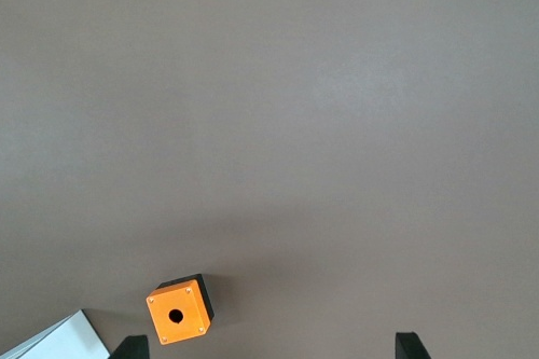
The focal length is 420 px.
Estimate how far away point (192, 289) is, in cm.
61.8
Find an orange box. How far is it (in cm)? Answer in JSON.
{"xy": [179, 305], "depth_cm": 62.0}
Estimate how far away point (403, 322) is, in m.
0.69
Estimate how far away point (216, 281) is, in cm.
68.1
